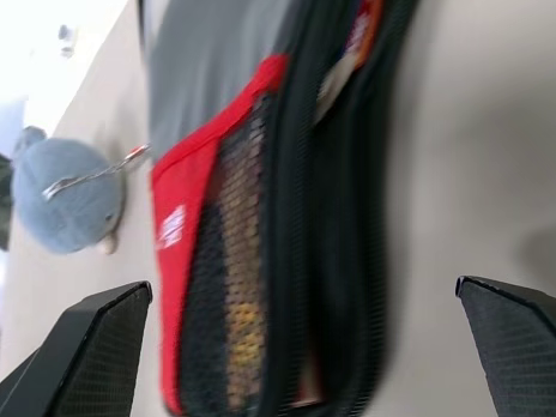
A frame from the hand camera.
Operator: the fluffy blue charm broader than 10 cm
Robot: no
